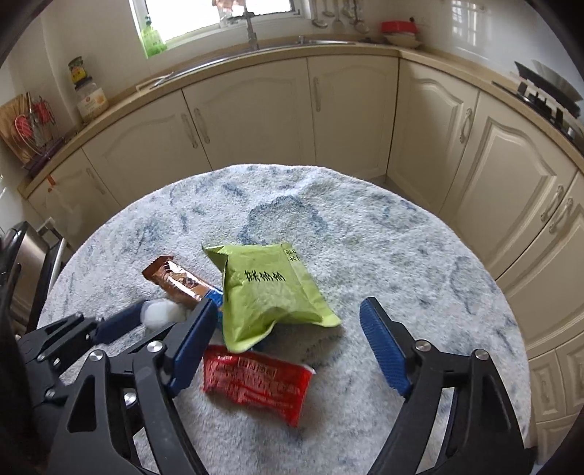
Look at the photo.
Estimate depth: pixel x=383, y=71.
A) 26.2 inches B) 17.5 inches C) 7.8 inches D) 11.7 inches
A)
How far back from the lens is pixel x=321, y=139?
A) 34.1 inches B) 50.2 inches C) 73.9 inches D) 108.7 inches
A)
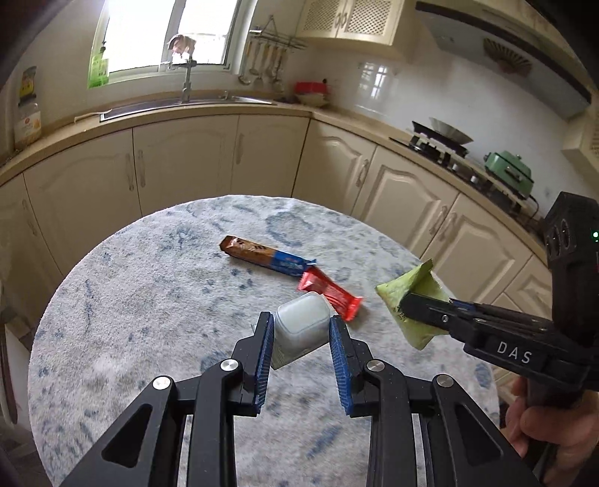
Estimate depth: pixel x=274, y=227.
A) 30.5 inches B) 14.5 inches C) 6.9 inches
B)
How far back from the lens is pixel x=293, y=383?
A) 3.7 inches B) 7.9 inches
B)
